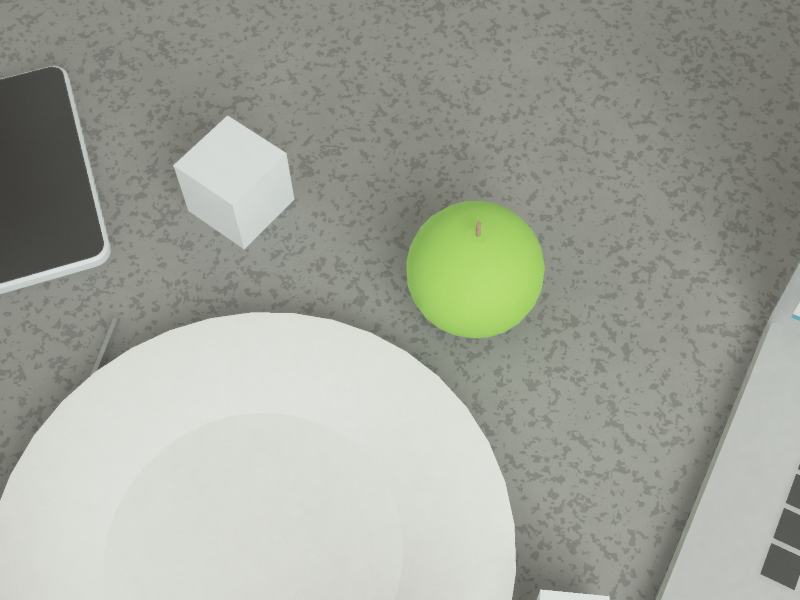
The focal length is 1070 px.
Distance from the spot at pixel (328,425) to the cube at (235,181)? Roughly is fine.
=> 0.14 m
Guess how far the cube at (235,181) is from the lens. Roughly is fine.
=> 0.56 m
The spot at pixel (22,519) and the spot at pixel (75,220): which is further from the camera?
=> the spot at pixel (75,220)
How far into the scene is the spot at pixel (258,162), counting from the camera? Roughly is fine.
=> 0.57 m
